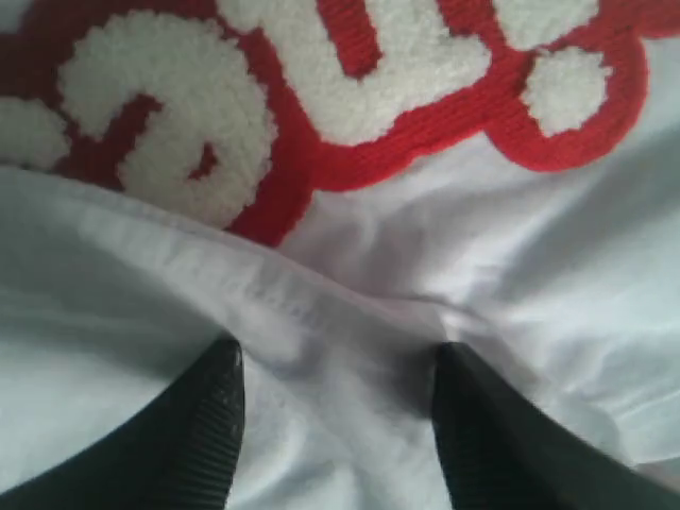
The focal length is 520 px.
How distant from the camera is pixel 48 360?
10.3 cm

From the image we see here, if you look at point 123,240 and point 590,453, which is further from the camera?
point 123,240

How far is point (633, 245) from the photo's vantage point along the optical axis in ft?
0.360

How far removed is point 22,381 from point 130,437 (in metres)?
0.041

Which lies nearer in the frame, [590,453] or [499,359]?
[590,453]

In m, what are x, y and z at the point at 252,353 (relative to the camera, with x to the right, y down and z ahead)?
(-0.018, 0.026, 0.113)

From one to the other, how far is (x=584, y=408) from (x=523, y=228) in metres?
0.048

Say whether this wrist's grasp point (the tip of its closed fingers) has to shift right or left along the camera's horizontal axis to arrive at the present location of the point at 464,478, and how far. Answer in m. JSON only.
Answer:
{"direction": "right", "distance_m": 0.024}

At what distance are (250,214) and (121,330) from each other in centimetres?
3.5

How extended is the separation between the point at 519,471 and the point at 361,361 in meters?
0.048

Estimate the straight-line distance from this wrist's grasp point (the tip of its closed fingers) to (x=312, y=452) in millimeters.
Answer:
19

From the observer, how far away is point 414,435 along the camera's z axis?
12.2 centimetres

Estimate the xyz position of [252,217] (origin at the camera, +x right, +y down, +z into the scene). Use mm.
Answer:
(-18, -3, 107)

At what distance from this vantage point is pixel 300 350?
4.49 inches

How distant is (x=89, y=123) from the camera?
0.343 ft

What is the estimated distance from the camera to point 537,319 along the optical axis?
11.5 cm

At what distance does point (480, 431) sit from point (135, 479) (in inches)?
2.14

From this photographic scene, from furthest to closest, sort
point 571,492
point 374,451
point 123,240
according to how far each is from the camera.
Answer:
point 374,451 > point 123,240 > point 571,492

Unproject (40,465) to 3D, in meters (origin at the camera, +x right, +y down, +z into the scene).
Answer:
(-0.062, 0.048, 0.110)

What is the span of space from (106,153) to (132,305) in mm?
31

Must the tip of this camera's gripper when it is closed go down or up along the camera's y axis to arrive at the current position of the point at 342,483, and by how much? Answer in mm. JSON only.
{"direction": "down", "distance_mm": 28}

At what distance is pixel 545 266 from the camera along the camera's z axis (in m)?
0.112

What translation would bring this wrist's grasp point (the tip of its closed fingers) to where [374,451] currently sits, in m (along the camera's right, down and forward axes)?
(0.009, 0.018, 0.001)

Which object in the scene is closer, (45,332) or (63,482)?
(63,482)

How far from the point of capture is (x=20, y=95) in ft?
0.333

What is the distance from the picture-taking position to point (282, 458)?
0.120 metres

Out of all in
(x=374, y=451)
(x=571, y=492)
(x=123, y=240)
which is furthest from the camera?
(x=374, y=451)
